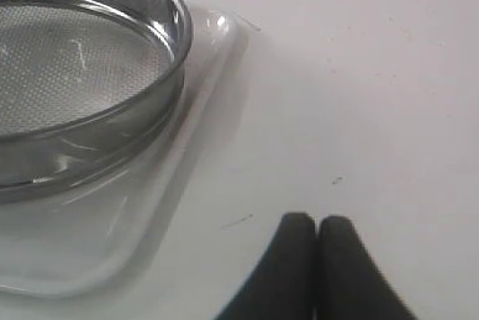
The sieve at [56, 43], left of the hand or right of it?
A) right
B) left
B)
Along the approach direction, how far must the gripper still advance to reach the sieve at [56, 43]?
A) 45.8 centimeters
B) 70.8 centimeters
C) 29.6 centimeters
C)
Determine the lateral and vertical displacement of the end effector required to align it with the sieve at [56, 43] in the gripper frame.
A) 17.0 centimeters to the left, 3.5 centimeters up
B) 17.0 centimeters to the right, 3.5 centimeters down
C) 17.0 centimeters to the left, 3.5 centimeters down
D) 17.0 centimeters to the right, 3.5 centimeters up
C)
